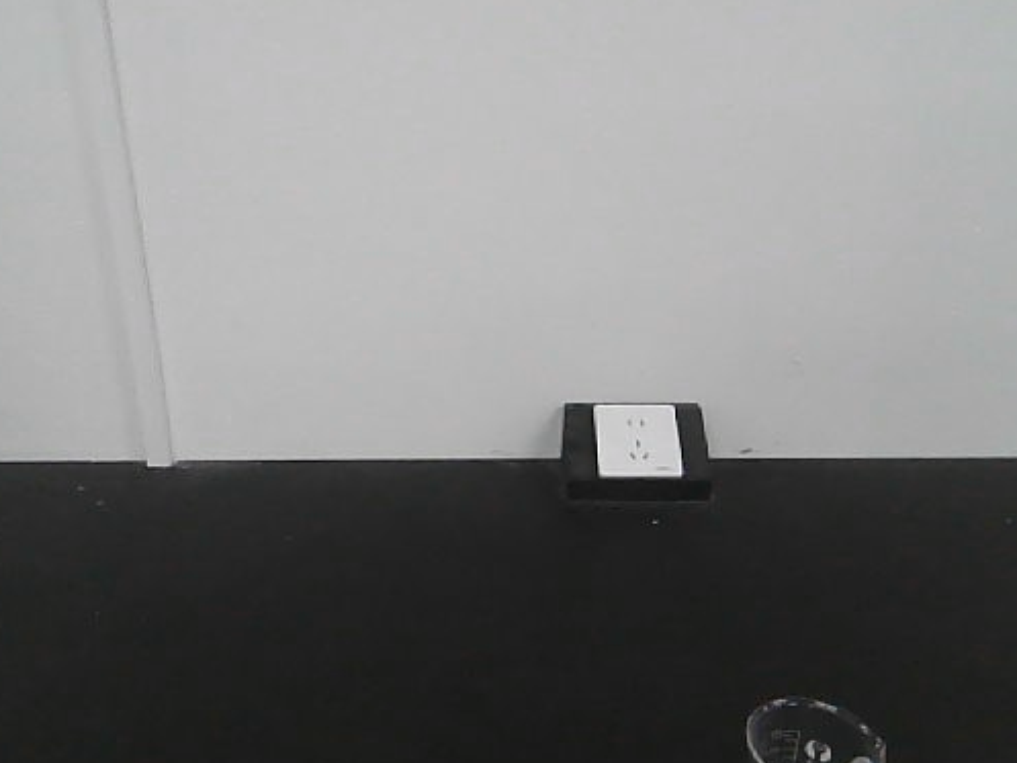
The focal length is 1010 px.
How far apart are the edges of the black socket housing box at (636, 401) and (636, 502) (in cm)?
10.9
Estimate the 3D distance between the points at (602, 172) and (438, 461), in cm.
35.4
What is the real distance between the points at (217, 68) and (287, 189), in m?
0.124
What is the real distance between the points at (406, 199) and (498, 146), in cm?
10.4
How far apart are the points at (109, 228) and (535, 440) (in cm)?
48.6
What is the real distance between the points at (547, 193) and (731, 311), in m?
0.227
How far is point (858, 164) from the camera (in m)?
0.985
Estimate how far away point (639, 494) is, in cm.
101.7
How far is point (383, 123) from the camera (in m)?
0.953
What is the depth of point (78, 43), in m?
0.917
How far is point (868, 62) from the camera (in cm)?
94.6
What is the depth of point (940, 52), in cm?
93.6
